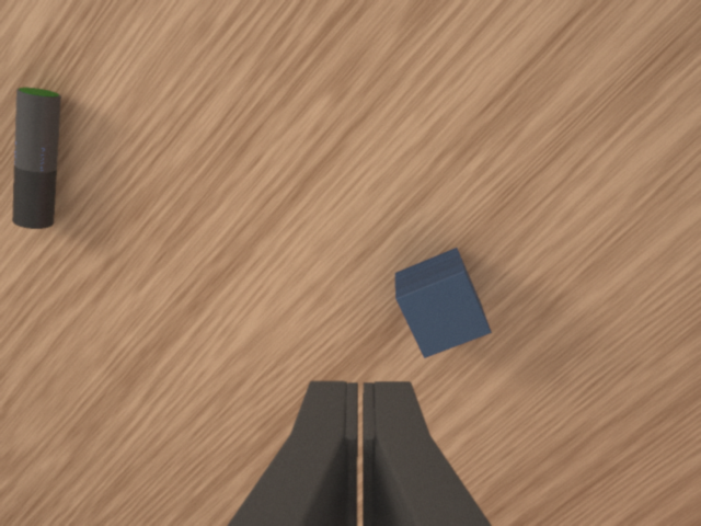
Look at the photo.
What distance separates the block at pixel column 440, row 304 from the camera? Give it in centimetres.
approximately 22.0 cm
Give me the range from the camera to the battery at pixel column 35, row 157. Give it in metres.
approximately 0.222 m
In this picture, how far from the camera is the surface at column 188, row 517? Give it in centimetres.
approximately 29.3 cm
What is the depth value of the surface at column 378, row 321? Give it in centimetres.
approximately 25.2 cm
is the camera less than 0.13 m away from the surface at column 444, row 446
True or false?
false
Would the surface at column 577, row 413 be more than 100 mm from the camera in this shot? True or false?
true
